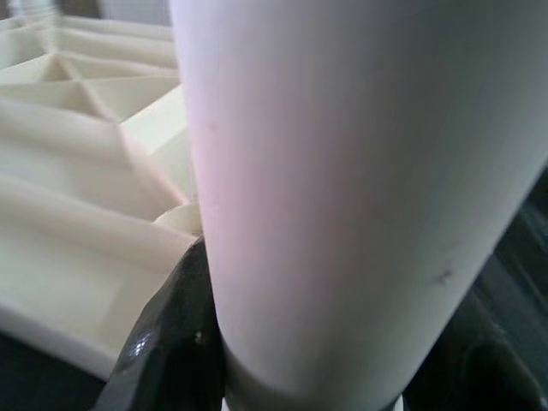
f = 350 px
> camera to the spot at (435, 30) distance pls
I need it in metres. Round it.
Roughly 0.04 m.
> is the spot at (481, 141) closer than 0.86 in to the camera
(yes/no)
No.
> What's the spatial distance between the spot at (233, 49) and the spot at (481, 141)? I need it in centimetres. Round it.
Roughly 3 cm.
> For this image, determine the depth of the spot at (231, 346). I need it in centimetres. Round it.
Roughly 6 cm.
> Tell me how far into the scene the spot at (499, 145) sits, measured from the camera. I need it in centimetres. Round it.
Roughly 4 cm.
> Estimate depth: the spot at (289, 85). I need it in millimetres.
Roughly 42 mm.
